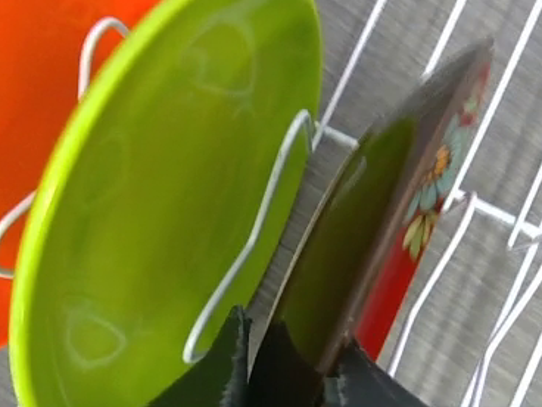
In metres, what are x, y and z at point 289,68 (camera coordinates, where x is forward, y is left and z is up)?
(0.192, -0.006, 0.044)

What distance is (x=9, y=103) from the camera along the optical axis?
0.548 feet

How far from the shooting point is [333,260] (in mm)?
125

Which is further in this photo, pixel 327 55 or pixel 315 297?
pixel 327 55

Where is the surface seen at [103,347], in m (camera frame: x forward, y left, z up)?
(0.155, 0.045, -0.039)

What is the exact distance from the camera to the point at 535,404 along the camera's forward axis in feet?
0.822

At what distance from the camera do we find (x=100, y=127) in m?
0.122

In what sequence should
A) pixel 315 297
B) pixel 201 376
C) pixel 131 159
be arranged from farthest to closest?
pixel 131 159 > pixel 315 297 > pixel 201 376

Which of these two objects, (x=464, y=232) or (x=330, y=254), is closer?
(x=330, y=254)

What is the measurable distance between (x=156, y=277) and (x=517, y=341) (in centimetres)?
17.2

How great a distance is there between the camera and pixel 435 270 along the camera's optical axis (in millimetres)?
254

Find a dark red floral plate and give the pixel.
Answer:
(420, 177)

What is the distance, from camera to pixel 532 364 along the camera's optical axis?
252mm

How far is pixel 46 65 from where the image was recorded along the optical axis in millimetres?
172

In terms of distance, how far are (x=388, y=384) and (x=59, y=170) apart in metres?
0.074

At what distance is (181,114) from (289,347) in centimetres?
7.0

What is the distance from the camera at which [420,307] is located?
253 mm

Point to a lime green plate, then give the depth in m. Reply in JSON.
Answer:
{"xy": [148, 192], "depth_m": 0.155}

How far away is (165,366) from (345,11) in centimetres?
17.3
